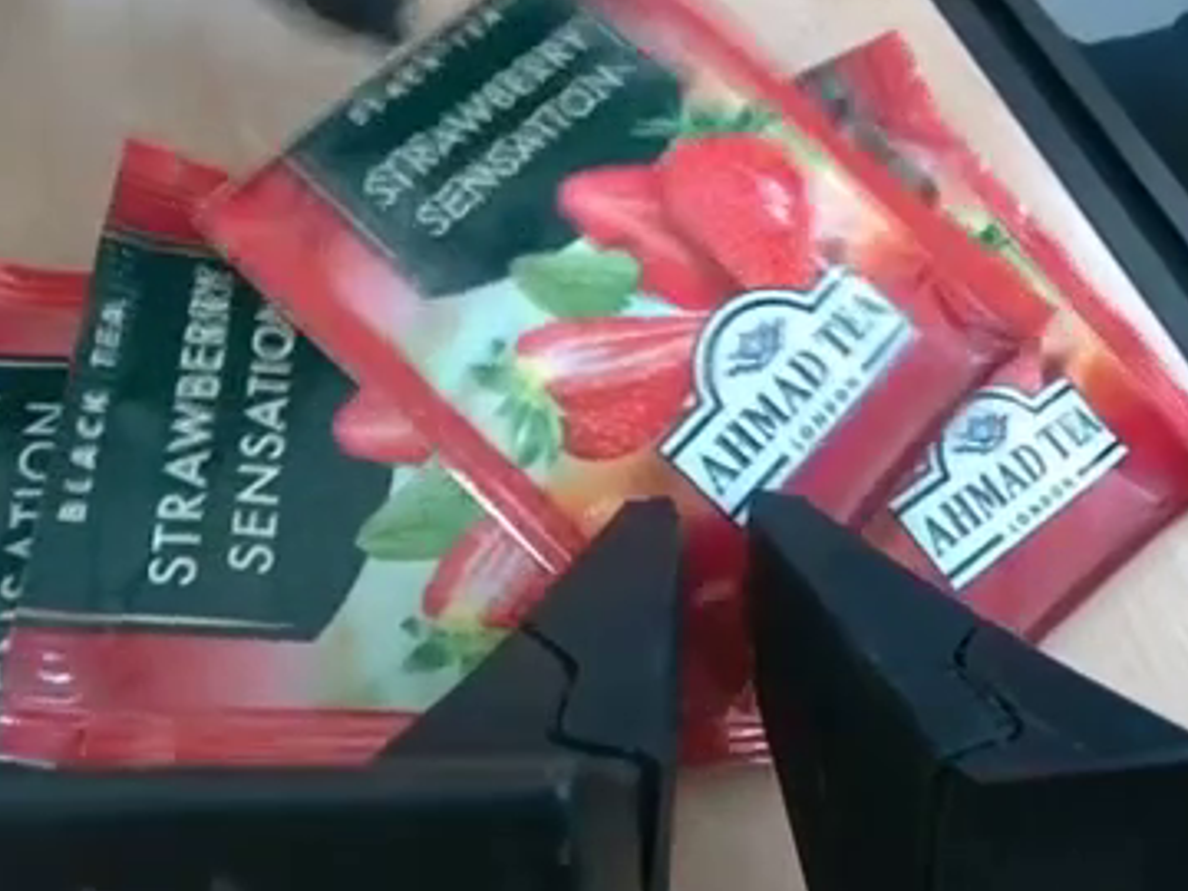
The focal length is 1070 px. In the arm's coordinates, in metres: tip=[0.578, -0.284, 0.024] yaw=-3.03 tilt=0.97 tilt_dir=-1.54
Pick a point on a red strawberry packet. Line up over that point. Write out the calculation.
Red strawberry packet: pixel (579, 235)
Spot straight below the gripper: (688, 560)
Error right in the picture ~ -0.014 m
Error up in the picture ~ 0.032 m
Picture right, in the arm's axes = (cos(yaw), sin(yaw)) = (cos(-3.03), sin(-3.03)) = (-0.994, -0.111)
Picture up, in the arm's axes = (-sin(yaw), cos(yaw)) = (0.111, -0.994)
Move = error right * picture right + error up * picture up = -0.014 * (-0.994, -0.111) + 0.032 * (0.111, -0.994) = (0.017, -0.030) m
New position = tip + move = (0.578, -0.284) + (0.017, -0.030) = (0.595, -0.314) m
Length of the move = sqrt(0.017**2 + (-0.030)**2) = 0.034 m
Lined up before the move (within 0.02 m)? 0.034 >= 0.02, so no
